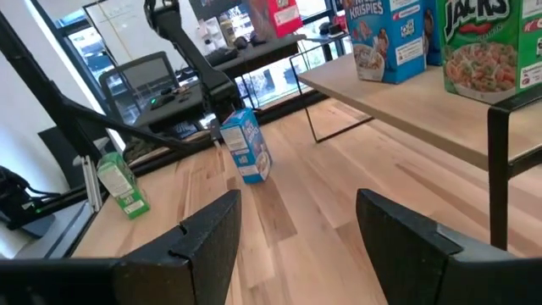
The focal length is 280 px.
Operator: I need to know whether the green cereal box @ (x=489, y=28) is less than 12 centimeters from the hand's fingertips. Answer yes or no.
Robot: no
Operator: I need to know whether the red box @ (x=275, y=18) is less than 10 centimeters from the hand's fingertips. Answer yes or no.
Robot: no
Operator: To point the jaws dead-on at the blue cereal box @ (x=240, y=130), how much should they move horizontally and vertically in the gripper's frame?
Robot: 7.3 centimeters left, then 7.2 centimeters down
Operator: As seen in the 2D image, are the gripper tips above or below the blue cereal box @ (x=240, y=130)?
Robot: below
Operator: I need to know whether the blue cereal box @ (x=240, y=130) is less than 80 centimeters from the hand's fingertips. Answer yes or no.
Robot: yes
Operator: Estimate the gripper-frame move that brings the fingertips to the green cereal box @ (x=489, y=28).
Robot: 13.1 centimeters right, then 7.0 centimeters up, then 10.4 centimeters forward
